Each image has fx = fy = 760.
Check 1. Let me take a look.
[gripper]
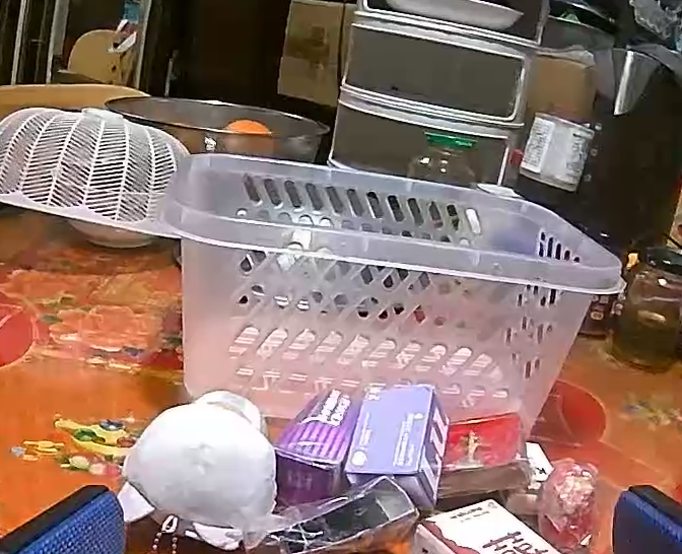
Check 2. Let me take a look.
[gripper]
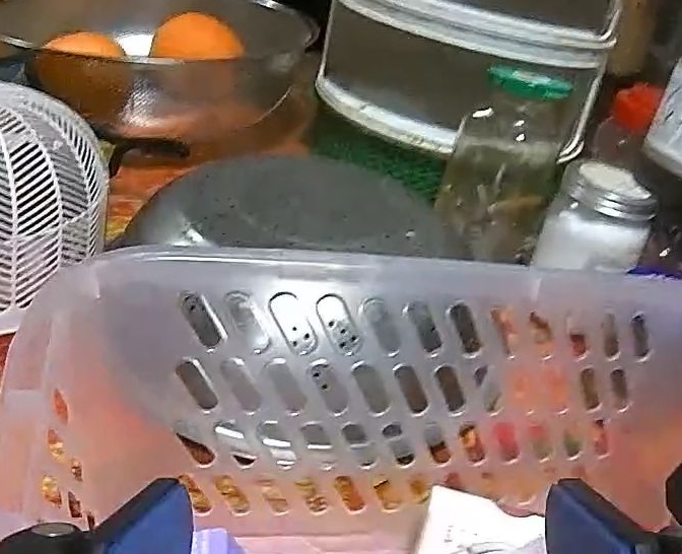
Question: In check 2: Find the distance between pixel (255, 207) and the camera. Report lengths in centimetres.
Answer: Estimated at 41.7 cm.

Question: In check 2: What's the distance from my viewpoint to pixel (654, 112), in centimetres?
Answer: About 49.3 cm.

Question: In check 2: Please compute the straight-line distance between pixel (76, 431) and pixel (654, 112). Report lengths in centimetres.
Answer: Around 44.2 cm, point to point.

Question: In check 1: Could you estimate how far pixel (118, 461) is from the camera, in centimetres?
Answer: 39.8 cm.

